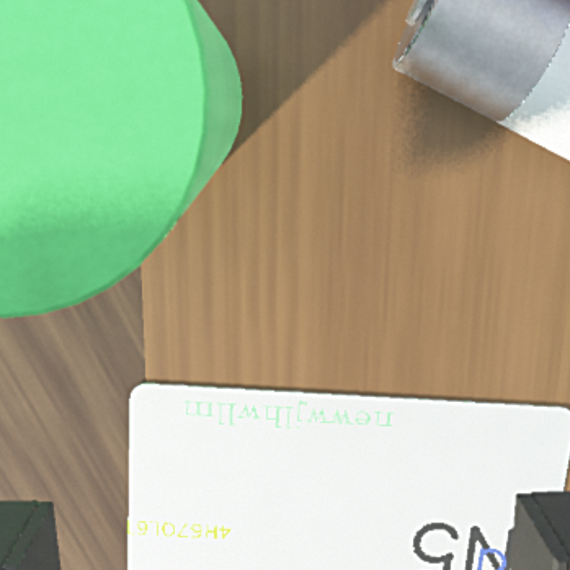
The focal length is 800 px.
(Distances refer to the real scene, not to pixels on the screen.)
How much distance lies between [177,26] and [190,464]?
0.109 metres

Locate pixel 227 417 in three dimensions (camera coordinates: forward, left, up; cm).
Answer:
(15.4, 1.1, -2.6)

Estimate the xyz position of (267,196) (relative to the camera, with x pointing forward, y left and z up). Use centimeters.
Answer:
(14.5, 0.3, 1.6)

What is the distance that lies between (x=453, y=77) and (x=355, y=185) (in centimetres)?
2.8

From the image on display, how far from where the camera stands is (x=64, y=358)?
5.98 inches

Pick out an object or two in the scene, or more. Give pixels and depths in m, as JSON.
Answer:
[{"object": "card", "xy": [332, 512], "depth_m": 0.158}, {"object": "cylinder", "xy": [4, 90], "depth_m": 0.062}]

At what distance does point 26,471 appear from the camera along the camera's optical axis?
157mm

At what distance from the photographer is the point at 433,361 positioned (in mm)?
153

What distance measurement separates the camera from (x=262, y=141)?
0.143 meters

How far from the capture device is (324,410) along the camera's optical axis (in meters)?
0.154

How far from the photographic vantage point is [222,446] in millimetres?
155

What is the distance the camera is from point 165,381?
0.153 m

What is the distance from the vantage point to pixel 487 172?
5.72 inches
